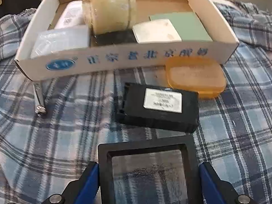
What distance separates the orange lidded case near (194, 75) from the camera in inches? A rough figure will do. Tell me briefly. The depth is 6 inches.
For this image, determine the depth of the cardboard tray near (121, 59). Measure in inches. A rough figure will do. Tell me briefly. The camera is 6 inches from the cardboard tray near (121, 59).
